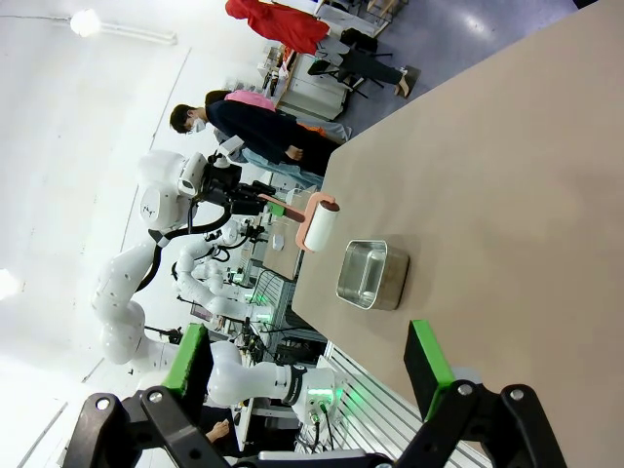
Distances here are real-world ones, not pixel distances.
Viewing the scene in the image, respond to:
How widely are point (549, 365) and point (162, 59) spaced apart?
15.016ft

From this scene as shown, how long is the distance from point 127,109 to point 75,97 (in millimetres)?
709

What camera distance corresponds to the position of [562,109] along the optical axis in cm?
35.1

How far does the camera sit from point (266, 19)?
203.3 centimetres

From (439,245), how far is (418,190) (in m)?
0.144

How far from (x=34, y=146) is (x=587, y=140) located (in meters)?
4.669

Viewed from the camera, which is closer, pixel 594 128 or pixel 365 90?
pixel 594 128

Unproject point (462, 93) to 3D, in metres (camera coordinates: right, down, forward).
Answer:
(0.274, -0.267, 0.574)

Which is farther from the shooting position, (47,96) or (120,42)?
(120,42)

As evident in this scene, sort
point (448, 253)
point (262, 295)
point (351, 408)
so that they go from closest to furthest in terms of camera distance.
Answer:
point (448, 253) → point (351, 408) → point (262, 295)

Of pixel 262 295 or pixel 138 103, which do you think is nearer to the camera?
pixel 262 295

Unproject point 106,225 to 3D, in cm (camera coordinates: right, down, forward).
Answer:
(-235.4, -14.8, 357.6)

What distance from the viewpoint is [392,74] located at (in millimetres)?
2585

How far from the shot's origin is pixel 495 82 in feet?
1.597

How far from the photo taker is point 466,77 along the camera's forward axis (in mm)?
569

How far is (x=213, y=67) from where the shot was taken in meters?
3.900

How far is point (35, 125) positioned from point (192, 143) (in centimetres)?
203.9

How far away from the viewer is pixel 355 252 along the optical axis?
75.2 cm

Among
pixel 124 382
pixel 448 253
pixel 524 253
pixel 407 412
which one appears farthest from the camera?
pixel 124 382

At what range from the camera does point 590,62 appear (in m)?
0.304

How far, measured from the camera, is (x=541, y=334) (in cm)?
32.1

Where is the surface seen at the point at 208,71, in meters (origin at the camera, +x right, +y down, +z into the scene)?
(-1.285, -2.043, 3.885)

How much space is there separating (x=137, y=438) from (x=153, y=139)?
13.781 feet
